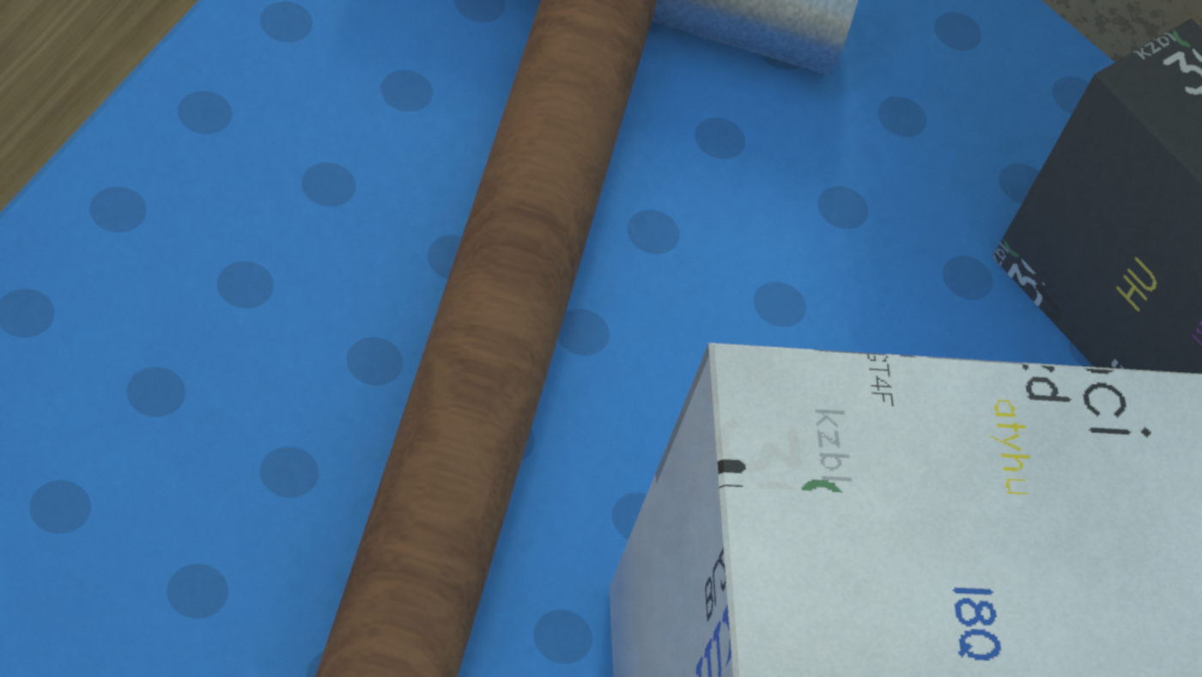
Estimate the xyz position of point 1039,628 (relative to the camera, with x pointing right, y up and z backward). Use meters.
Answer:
(0.069, -0.046, -0.386)

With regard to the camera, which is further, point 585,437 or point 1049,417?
point 585,437

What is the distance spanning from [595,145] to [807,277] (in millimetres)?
57

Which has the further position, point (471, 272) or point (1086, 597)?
point (471, 272)

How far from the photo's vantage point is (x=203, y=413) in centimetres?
48.5

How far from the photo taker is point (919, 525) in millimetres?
392

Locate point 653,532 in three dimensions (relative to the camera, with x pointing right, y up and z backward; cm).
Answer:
(1.0, -3.5, -44.0)

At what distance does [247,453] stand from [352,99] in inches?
3.63

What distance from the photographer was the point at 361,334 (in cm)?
50.2

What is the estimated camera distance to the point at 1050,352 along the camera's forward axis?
0.531m

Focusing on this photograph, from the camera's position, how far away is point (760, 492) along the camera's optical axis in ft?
1.279

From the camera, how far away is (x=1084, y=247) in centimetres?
51.4

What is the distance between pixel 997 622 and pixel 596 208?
160mm

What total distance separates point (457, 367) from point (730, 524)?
102mm

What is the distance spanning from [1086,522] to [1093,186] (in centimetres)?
12.3

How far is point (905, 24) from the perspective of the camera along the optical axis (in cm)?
57.4

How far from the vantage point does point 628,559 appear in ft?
1.517

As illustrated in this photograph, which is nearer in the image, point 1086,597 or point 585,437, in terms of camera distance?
point 1086,597

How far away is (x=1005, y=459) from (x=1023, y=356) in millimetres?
131

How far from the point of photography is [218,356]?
493 mm

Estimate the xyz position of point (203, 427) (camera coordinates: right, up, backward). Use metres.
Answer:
(-0.079, -0.018, -0.484)
